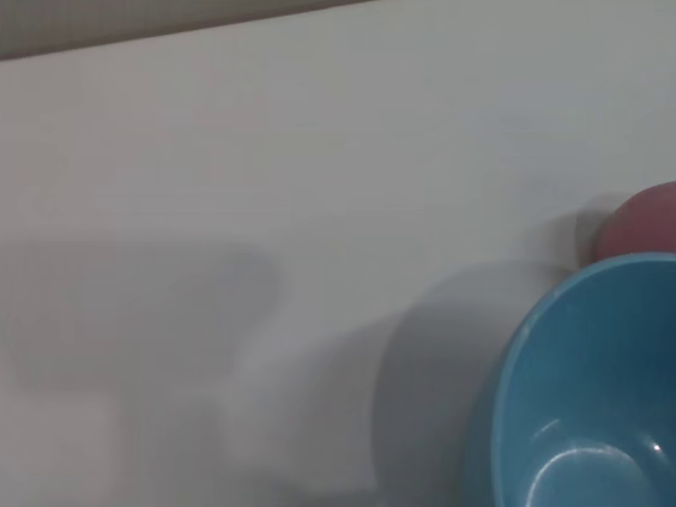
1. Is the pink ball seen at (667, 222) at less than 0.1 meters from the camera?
no
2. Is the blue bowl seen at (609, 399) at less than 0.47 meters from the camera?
yes
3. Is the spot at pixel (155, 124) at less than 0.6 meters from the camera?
yes
